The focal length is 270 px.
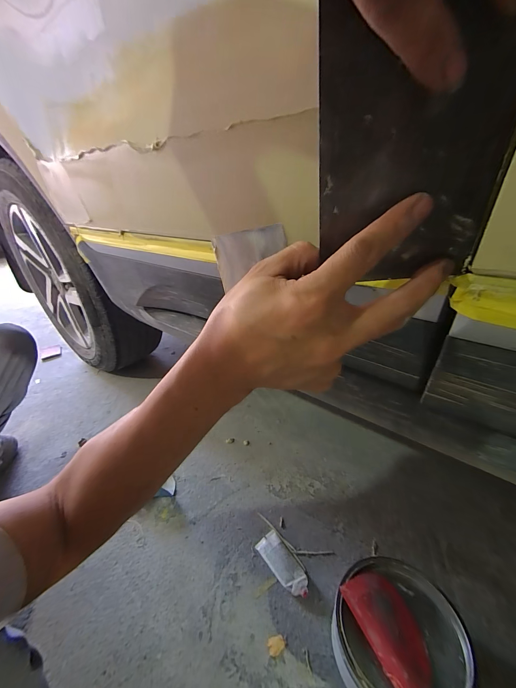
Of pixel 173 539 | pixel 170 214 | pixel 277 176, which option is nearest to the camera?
pixel 277 176

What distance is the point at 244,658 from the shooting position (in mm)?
366

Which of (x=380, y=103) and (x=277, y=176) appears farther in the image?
(x=277, y=176)

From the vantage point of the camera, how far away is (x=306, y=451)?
2.173 feet

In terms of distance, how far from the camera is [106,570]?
474 millimetres

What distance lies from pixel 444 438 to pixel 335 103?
29.6cm

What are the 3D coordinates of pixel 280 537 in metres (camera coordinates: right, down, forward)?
(0.042, 0.374, 0.499)

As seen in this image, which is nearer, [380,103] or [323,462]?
[380,103]

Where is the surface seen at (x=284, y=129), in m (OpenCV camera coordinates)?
(0.018, -0.148, 0.200)

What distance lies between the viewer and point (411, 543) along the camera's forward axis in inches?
18.60

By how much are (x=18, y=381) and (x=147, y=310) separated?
0.276 meters

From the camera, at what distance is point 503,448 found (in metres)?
0.249

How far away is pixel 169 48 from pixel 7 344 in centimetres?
52.1

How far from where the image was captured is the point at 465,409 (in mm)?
242

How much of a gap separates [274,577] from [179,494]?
0.854ft

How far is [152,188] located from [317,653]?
66.0 centimetres

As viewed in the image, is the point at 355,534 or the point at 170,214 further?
the point at 355,534

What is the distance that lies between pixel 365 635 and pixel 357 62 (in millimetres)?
525

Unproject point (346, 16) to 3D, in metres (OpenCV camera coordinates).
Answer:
(0.036, -0.131, 0.119)

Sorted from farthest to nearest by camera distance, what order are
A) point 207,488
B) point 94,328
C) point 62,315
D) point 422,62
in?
point 62,315 → point 94,328 → point 207,488 → point 422,62

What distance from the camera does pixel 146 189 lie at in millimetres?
330

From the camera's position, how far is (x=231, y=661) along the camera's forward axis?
366 mm

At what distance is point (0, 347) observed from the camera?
1.561ft
